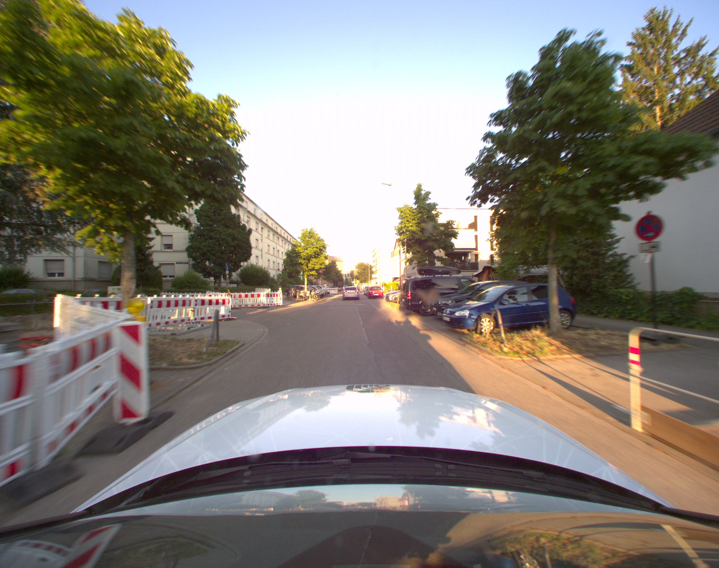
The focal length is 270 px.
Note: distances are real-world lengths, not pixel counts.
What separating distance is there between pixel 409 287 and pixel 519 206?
6914 millimetres

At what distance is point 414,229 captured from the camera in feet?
57.0

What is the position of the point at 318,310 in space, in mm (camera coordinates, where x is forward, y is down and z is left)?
(17088, 1762, 2936)

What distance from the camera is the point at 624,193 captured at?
6193mm

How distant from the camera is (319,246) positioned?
27791 millimetres

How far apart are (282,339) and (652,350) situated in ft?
28.7

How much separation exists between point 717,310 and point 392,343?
28.9ft

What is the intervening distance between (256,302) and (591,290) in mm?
20109

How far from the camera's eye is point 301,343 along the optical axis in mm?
7305

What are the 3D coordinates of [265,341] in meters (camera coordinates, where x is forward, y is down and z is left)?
(7.76, 1.68, 2.87)

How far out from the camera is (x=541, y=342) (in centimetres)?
613

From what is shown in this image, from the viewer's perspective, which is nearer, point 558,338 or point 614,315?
point 558,338

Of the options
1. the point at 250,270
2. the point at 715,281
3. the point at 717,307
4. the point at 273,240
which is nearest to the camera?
the point at 717,307

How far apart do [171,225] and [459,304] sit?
29.2ft

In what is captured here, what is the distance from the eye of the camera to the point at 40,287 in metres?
23.6

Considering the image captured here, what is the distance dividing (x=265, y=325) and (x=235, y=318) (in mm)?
3832

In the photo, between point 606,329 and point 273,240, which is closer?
point 606,329

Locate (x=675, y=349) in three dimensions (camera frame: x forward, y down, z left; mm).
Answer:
(5597, 1383, -6466)

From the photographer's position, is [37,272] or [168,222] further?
[37,272]

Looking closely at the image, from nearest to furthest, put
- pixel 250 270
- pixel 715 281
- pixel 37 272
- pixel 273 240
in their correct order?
pixel 715 281
pixel 37 272
pixel 250 270
pixel 273 240

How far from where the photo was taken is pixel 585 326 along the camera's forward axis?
8.61 metres

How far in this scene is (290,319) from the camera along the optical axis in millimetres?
13002

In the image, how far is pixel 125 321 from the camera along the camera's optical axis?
437 centimetres
